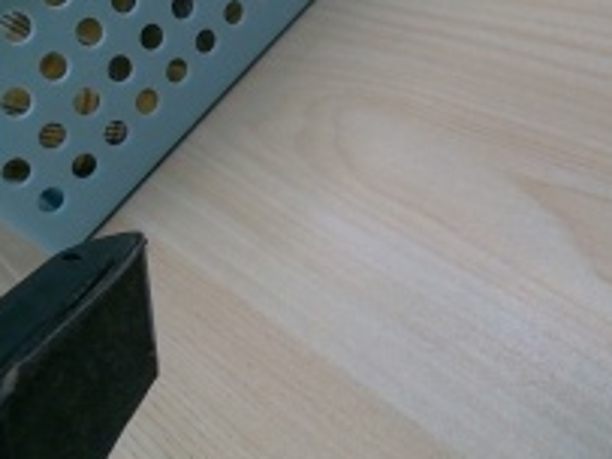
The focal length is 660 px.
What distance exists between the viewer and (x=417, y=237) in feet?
0.597

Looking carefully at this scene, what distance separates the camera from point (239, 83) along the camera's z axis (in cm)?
25.4

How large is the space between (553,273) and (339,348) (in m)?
0.058

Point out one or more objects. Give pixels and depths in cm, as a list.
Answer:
- basket (104, 37): 21.0 cm

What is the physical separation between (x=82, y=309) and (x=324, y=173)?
139 millimetres

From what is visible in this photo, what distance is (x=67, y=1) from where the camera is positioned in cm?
19.7

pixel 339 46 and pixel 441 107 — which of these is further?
pixel 339 46

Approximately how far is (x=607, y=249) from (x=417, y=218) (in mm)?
52

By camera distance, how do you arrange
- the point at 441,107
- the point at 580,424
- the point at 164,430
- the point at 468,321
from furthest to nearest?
the point at 441,107
the point at 164,430
the point at 468,321
the point at 580,424

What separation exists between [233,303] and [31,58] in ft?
0.302

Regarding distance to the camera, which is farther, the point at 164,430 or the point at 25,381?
the point at 164,430

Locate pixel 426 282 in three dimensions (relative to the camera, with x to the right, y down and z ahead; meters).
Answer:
(0.032, 0.014, 0.173)

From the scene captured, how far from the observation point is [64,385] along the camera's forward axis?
0.239 ft

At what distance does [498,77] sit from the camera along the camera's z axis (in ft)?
0.661

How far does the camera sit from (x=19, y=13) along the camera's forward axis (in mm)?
191

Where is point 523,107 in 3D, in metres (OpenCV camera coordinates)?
(0.065, -0.037, 0.191)

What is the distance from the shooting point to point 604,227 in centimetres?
16.0

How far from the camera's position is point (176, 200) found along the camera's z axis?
9.14 inches
